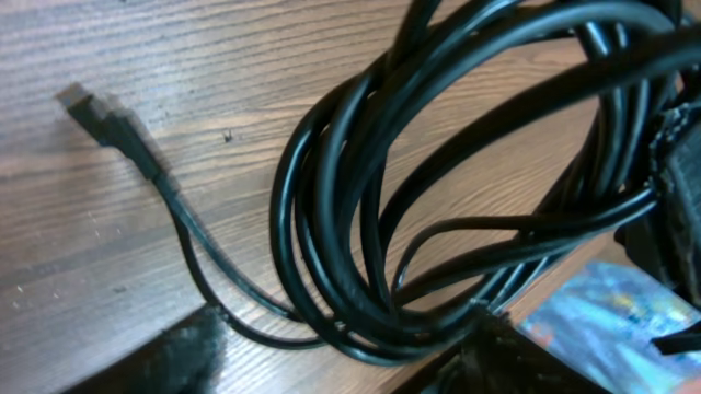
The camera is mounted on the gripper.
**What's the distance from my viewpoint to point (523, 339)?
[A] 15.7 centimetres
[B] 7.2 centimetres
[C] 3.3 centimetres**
B

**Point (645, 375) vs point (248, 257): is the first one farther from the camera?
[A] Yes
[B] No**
A

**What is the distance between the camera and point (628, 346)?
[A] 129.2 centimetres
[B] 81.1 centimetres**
B

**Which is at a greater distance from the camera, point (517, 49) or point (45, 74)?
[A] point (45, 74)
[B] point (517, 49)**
B

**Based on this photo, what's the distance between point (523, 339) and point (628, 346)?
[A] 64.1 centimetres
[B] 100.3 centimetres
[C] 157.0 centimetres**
B

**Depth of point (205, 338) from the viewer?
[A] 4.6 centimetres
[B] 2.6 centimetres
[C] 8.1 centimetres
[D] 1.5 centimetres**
C

